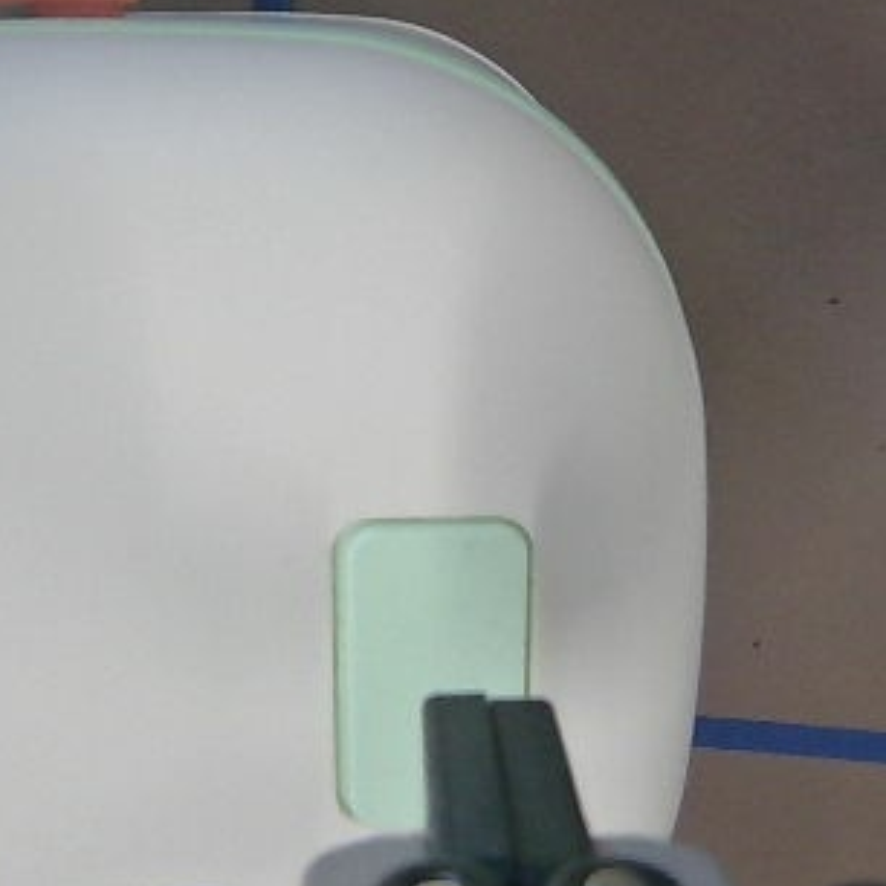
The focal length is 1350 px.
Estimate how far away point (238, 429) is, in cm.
17.2
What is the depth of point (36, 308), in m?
0.170
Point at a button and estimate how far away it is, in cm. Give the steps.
Position in the image: (429, 586)
Endpoints: (337, 673), (525, 673)
Apparent span = 525 − 337 = 188 px
Actual span ≈ 2.5 cm
Depth = focal length × actual span / apparent span = 1350 × 2.5 / 188 = 18.0 cm
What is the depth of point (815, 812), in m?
0.393
